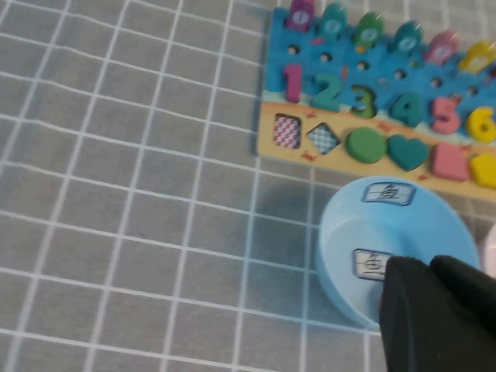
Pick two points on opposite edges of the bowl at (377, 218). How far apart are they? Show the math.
Physical span ≈ 12.1 cm
Edges: (320, 282), (448, 205)
Span in pixels = √((448 - 320)² + (282 - 205)²) = 149 px
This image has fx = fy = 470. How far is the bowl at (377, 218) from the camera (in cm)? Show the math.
Distance = focal length · physical span / span in pixels = 470 · 12.1 / 149 = 38.2 cm
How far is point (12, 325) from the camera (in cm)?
32.2
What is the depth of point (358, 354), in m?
0.357
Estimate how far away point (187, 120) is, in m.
0.433
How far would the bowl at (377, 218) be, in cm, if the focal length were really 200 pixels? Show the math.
Distance = focal length · physical span / span in pixels = 200 · 12.1 / 149 = 16.2 cm
